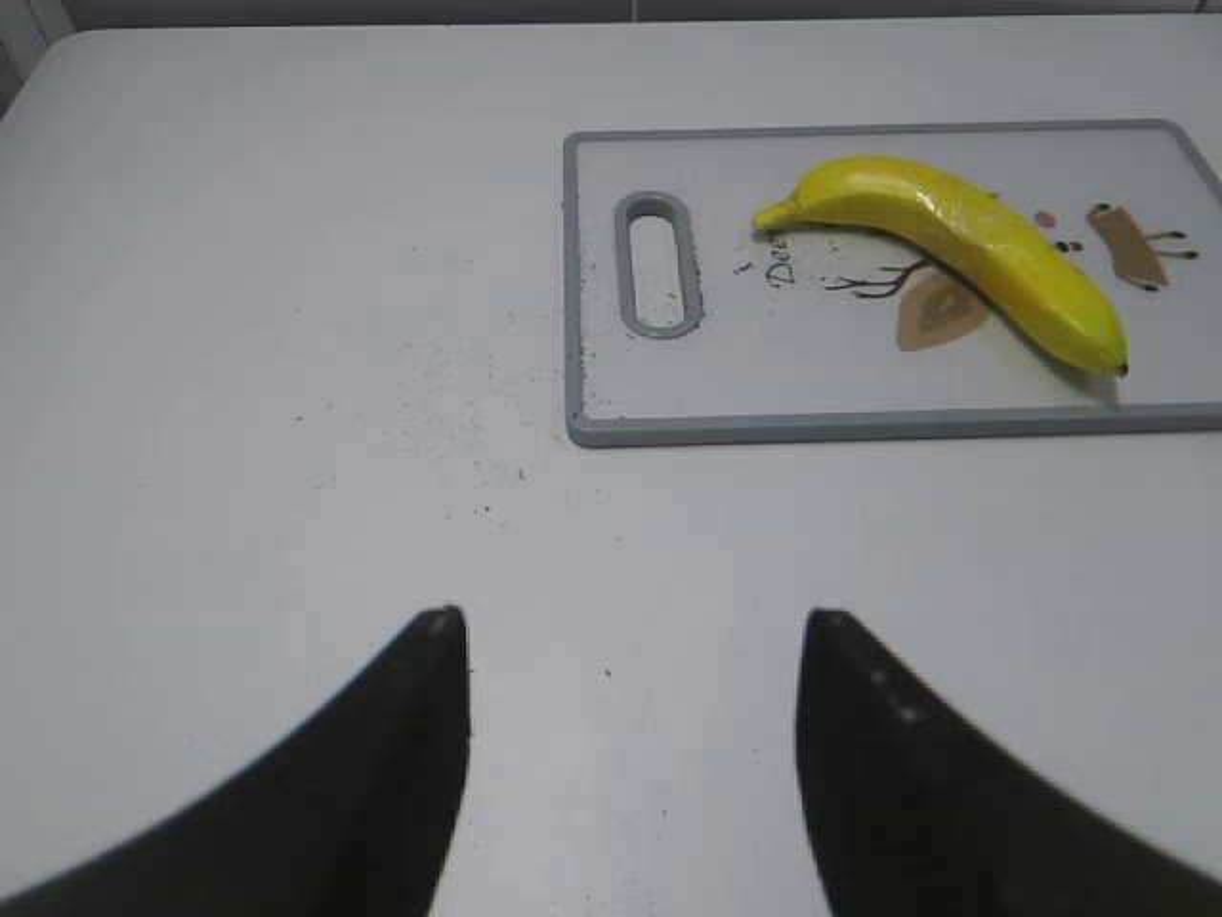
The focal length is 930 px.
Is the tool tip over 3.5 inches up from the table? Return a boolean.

True

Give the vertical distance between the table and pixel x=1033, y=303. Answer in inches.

Approximately 1.1 inches

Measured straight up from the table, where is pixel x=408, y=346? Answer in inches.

Approximately 0.0 inches

